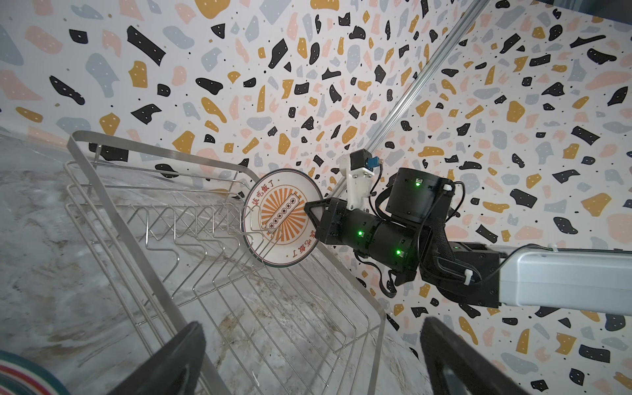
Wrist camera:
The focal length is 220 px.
Operator: how far apart the orange sunburst at (x=276, y=219) and pixel (x=94, y=285)
In inches, please. No need to be exact. Use a full sentence.
Robot: The real-world distance between the orange sunburst at (x=276, y=219) and pixel (x=94, y=285) is approximately 10 inches.
Operator: how far apart pixel (x=377, y=123) and pixel (x=90, y=263)
In inches, please. No need to be exact. Use a full sentence.
Robot: The real-world distance between pixel (x=377, y=123) and pixel (x=90, y=263) is approximately 33 inches.
Operator: how far apart pixel (x=572, y=337) and pixel (x=323, y=13)
In inches, please. No need to be exact. Use a full sentence.
Robot: The real-world distance between pixel (x=572, y=337) and pixel (x=323, y=13) is approximately 35 inches.
Operator: how far apart pixel (x=145, y=106) and pixel (x=295, y=198)
In inches, please. No need to be exact. Use a full sentence.
Robot: The real-world distance between pixel (x=145, y=106) and pixel (x=295, y=198) is approximately 13 inches.
Operator: please estimate depth for the orange sunburst at (x=276, y=219)
In inches, please. No need to be exact. Use a full sentence.
Robot: The camera sees the orange sunburst at (x=276, y=219) at a depth of 17 inches.
Operator: How far is pixel (x=377, y=123) from where the picture was taken in inches? No need to be exact. Use a full sentence.
Robot: Along the camera's viewing axis, pixel (x=377, y=123) is 32 inches out.
Operator: Give me the depth of pixel (x=323, y=13). In inches, please. No need to be exact. Use a full sentence.
Robot: The camera sees pixel (x=323, y=13) at a depth of 19 inches.
